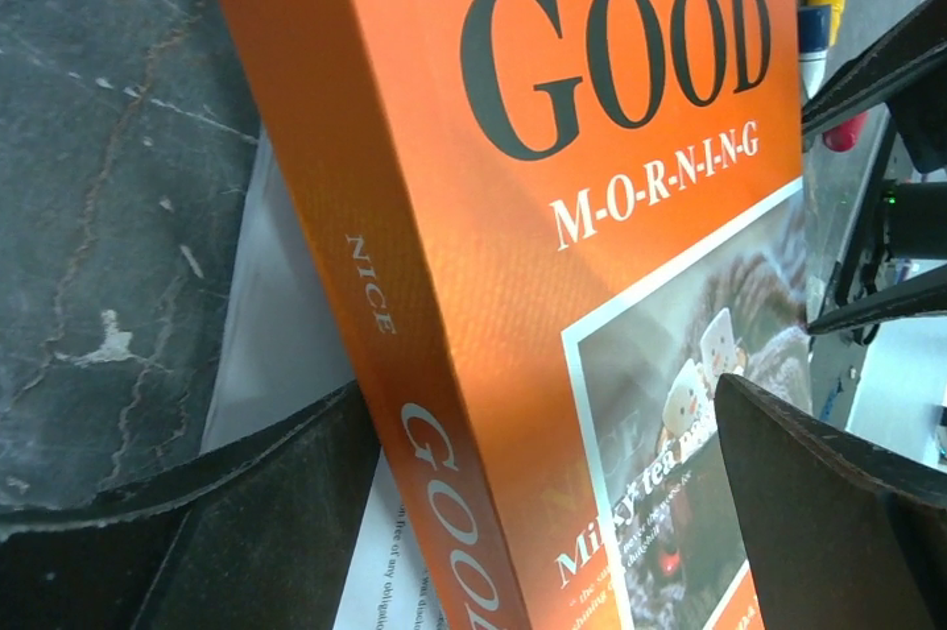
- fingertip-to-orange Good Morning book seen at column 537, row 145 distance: 2.5 inches
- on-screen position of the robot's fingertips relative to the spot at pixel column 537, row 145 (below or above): below
